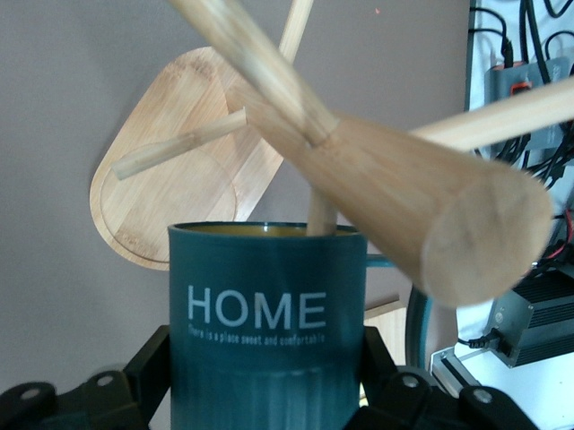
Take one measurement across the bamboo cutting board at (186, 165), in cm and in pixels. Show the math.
Real span ≈ 13.5 cm
Edges: (125, 124), (252, 209)
Span in the image = √((252 − 125)² + (209 − 124)²) = 153 px
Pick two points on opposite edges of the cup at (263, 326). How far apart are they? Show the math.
Real span ≈ 7.0 cm
Edges: (170, 326), (362, 326)
Span in the image = 362 − 170 = 192 px
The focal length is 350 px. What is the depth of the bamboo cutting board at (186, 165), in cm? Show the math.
Distance from the camera = focal length × real span ÷ span in the image = 350 × 13.5 ÷ 153 = 30.9 cm
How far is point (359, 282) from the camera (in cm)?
12.3
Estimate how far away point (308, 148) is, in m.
0.095
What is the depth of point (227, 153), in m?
0.319
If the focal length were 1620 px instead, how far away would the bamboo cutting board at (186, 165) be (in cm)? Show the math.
Distance from the camera = focal length × real span ÷ span in the image = 1620 × 13.5 ÷ 153 = 142.9 cm
